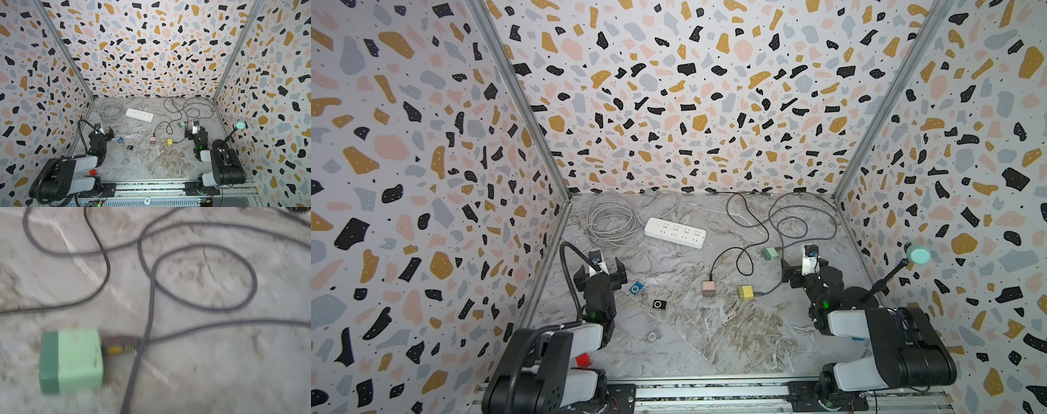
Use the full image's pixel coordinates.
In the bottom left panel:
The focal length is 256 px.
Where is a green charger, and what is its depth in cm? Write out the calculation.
Pixel: (70, 362)
Endpoints: (39, 363), (102, 359)
Apparent size = sqrt((102 - 39)^2 + (363 - 359)^2) = 63 px
Physical size: about 4.4 cm
Depth = focal length * physical size / apparent size = 256 * 4.4 / 63 = 17.9 cm
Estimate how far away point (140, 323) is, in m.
0.245
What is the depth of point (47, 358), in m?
0.183
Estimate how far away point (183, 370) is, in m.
0.214
